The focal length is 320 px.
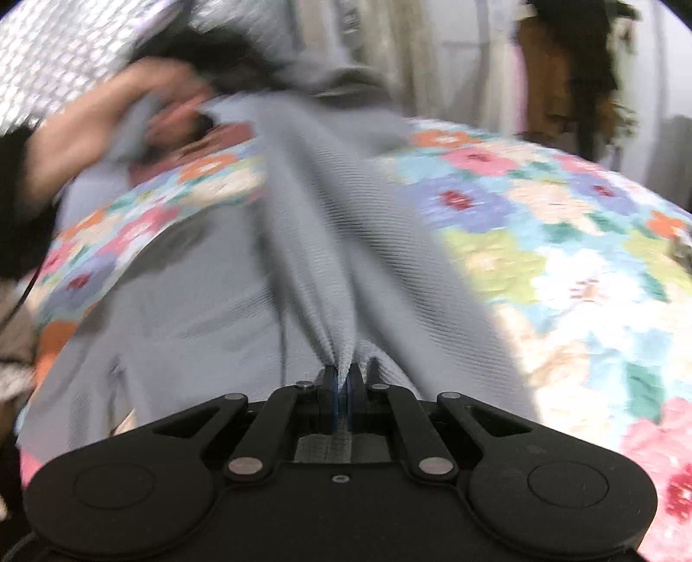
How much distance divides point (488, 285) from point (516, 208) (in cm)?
18.7

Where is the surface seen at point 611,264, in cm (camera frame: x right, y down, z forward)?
(31.6, -4.3, 27.4)

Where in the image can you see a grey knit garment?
(329,242)

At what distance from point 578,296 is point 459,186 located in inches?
10.21

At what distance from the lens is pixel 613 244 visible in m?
0.302

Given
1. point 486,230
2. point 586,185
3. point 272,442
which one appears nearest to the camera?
point 272,442

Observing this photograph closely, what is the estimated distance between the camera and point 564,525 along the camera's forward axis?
3.4cm

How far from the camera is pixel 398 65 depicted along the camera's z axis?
3.590 feet

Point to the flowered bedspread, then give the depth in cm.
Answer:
(562, 268), 27.7 cm

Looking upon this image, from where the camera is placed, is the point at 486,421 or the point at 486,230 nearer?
the point at 486,421

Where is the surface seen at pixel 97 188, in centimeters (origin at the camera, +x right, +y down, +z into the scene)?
(-87.5, -40.9, 86.8)

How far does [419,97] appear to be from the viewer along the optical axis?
1.214 meters

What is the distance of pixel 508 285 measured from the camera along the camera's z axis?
0.268 m

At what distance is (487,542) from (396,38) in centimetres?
155.2

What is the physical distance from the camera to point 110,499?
3.8cm

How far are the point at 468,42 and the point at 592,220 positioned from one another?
128.1 cm

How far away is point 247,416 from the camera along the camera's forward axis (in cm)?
8.4

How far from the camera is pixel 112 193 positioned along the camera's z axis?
3.006 ft
